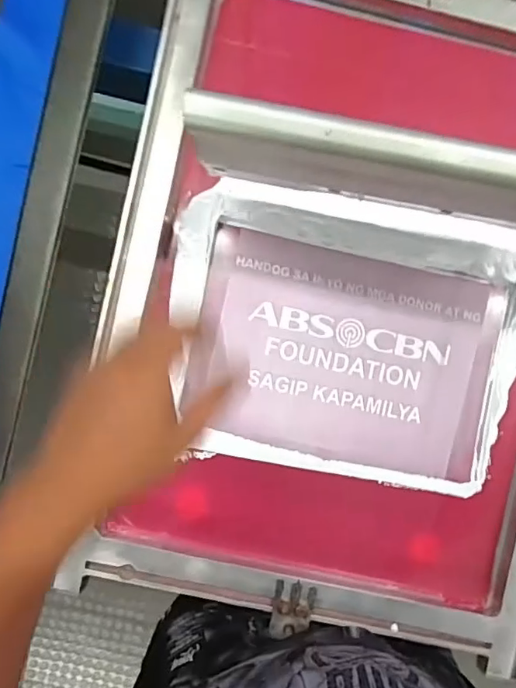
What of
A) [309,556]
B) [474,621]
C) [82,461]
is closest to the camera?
[82,461]

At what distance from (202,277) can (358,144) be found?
0.230m

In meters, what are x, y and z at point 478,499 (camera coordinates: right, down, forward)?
(0.228, 0.161, 0.508)

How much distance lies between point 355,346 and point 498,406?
159mm

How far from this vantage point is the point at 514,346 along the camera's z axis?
0.516 metres

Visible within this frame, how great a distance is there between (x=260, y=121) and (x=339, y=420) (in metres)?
0.286

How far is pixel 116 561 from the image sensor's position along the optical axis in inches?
19.45

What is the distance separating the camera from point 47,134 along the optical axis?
1.852 ft

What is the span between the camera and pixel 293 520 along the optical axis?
0.546m

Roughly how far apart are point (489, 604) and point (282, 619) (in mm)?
214

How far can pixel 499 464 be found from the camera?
51.2cm

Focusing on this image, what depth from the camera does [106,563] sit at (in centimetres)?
49.5

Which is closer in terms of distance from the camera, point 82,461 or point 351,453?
point 82,461

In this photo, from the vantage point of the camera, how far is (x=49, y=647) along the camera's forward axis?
4.200ft

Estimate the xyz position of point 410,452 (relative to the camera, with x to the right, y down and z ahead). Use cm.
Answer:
(15.7, 11.3, 51.5)

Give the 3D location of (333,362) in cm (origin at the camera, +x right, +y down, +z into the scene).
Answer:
(7.8, 2.2, 53.0)

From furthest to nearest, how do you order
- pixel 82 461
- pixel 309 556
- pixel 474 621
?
1. pixel 309 556
2. pixel 474 621
3. pixel 82 461

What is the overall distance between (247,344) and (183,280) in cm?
8.9

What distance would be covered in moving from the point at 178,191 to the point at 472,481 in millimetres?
421

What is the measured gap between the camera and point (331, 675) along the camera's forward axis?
12.74 inches

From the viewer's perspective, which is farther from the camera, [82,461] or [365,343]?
[365,343]

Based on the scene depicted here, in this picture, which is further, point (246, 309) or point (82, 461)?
point (246, 309)

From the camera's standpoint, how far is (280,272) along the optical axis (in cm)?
54.2
